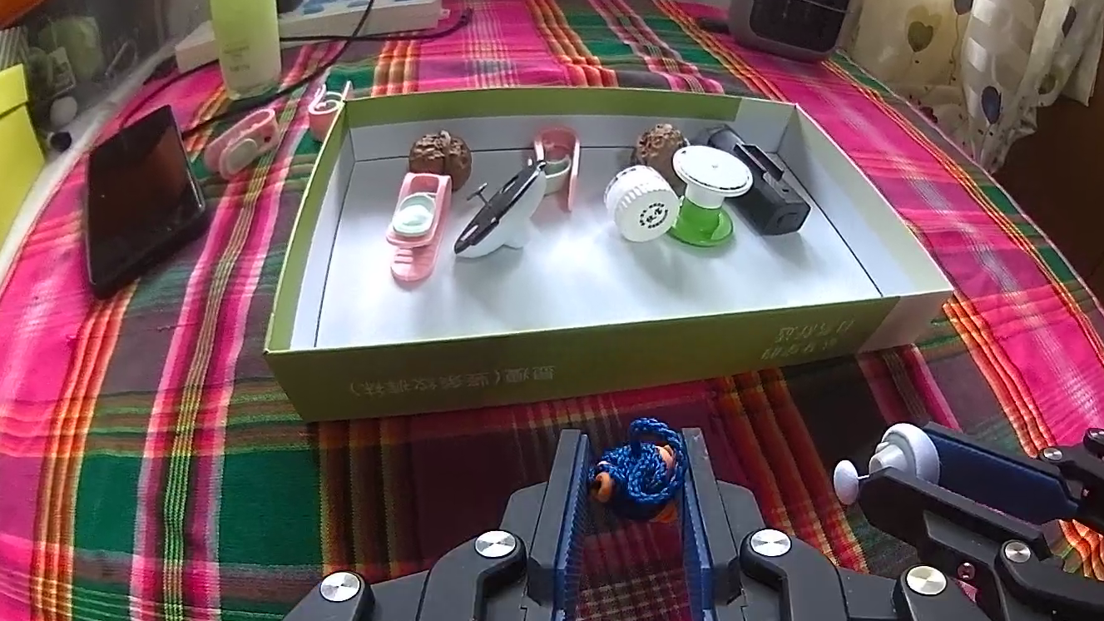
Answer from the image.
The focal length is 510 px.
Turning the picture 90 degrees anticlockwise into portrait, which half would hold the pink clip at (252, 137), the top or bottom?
bottom

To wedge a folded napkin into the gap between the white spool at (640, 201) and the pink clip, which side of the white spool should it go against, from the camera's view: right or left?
left

